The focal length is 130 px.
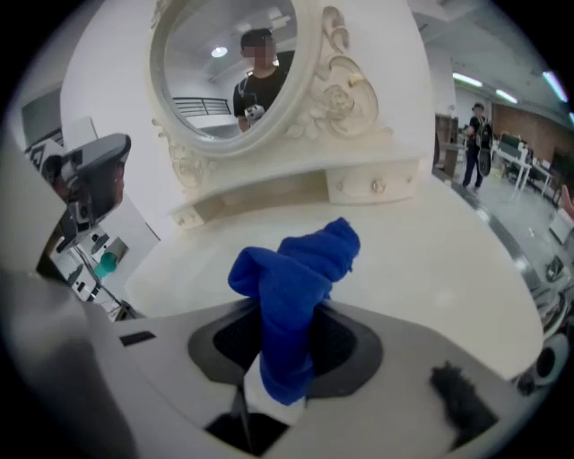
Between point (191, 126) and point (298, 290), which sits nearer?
point (298, 290)

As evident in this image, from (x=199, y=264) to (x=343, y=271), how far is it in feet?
0.92

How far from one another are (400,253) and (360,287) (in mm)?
74

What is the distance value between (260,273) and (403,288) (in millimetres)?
149

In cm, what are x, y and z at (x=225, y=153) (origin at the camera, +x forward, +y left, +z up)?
(33.2, 17.7, 21.9)

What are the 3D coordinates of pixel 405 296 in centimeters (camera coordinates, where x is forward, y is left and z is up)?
(10.7, -12.3, -6.9)

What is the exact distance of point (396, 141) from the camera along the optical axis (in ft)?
0.74

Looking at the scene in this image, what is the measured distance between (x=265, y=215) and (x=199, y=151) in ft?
0.99

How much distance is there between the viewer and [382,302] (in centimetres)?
11.3

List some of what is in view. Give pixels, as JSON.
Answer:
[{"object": "tabletop", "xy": [430, 241]}]

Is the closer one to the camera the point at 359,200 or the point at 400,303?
the point at 400,303

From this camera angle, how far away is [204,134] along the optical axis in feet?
1.09

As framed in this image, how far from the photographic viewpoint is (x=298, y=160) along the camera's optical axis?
0.32 m

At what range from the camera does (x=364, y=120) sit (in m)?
0.22

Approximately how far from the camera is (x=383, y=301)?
0.11m

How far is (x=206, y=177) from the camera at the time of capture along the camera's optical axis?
409 millimetres

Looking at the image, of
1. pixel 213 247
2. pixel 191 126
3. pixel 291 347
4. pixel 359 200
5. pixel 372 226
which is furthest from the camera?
pixel 191 126

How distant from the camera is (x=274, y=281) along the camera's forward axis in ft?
0.28
